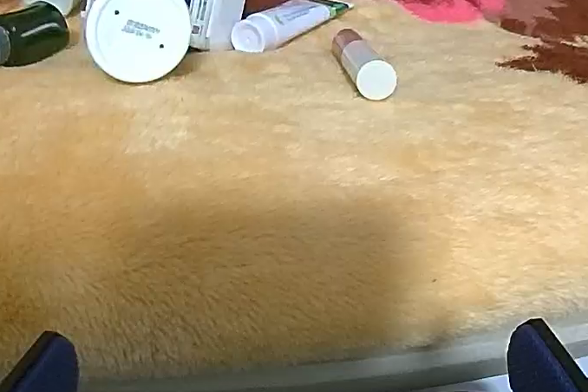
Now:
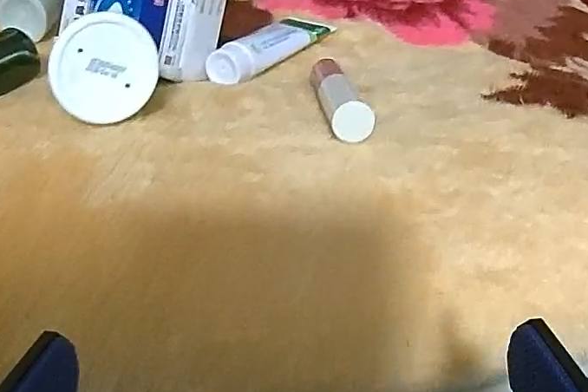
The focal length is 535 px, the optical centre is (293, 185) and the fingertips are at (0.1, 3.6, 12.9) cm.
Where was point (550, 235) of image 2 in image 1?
[564, 184]
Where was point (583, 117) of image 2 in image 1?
out of view
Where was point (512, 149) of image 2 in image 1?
[526, 108]
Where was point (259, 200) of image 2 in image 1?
[290, 150]
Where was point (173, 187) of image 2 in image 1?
[207, 138]
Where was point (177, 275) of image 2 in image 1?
[212, 218]
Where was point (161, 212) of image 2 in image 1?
[196, 161]
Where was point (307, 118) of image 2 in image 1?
[331, 80]
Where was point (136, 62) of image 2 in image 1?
[170, 24]
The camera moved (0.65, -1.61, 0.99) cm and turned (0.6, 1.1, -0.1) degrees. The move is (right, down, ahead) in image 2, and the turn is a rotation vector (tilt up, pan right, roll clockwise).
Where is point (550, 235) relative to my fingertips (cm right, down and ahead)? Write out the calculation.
In image 1: (564, 184)
Lens distortion: too large to triangulate
Depth by eye ≈ 17.6 cm
Right of the camera ≈ 9.2 cm
Down from the camera ≈ 1.8 cm
Offset = (right, down, depth) − fingertips = (9.2, 1.8, 17.6) − (0.1, 3.6, 12.9) = (9.1, -1.8, 4.7) cm
If I closed now, would that point be between the fingertips? no
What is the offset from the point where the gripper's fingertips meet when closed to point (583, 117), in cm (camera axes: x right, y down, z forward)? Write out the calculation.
In image 1: out of view, so can't triangulate
Depth by eye ≈ 24.2 cm
Right of the camera ≈ 14.7 cm
Down from the camera ≈ -3.5 cm
Offset = (right, down, depth) − fingertips = (14.7, -3.5, 24.2) − (0.1, 3.6, 12.9) = (14.6, -7.1, 11.3) cm
If I closed now, would that point be between the fingertips? no
